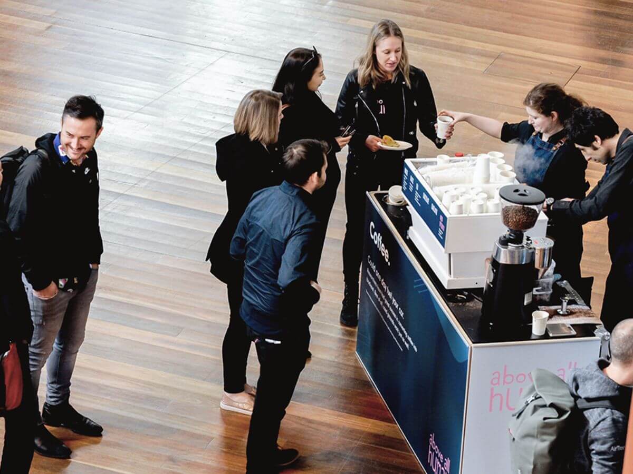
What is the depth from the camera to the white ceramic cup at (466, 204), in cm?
730.7
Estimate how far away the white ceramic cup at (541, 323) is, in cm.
699.6
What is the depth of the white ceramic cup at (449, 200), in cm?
736.5
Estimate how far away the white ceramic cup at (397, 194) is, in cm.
873.8
